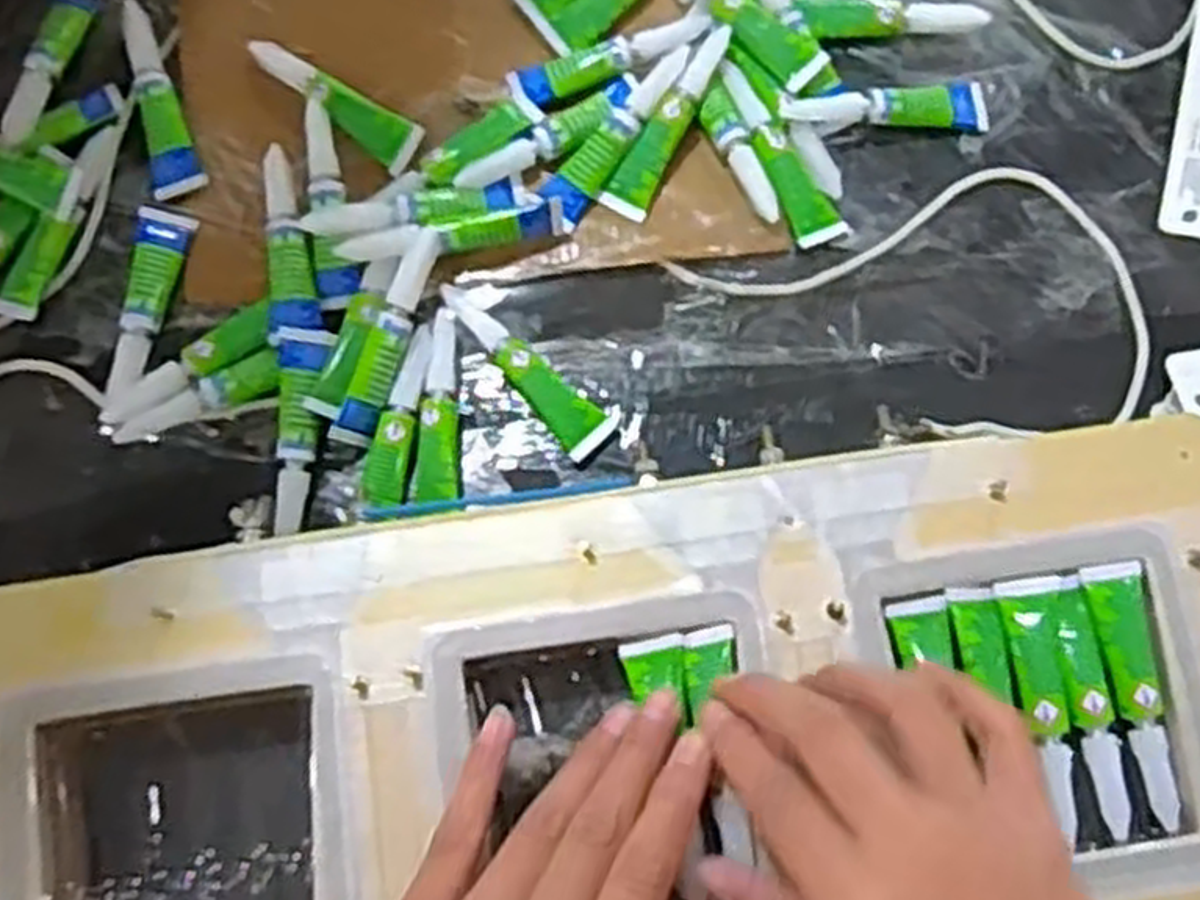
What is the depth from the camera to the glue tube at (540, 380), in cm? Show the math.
Edges: (452, 289), (597, 456)
Actual span parallel to the image plane ≈ 8.1 cm
Span in the image = √((597 − 452)² + (456 − 289)²) = 221 px
Focal length ≈ 1220 px
Distance = focal length × actual span / span in the image = 1220 × 8.1 / 221 = 44.7 cm
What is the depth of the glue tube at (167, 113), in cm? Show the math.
Edges: (129, 0), (170, 204)
Actual span parallel to the image plane ≈ 8.3 cm
Span in the image = √((170 − 129)² + (204 − 0)²) = 208 px
Distance = focal length × actual span / span in the image = 1220 × 8.3 / 208 = 48.7 cm
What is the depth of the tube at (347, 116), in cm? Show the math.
Edges: (247, 48), (420, 148)
Actual span parallel to the image plane ≈ 7.7 cm
Span in the image = √((420 − 247)² + (148 − 48)²) = 200 px
Distance = focal length × actual span / span in the image = 1220 × 7.7 / 200 = 47.0 cm
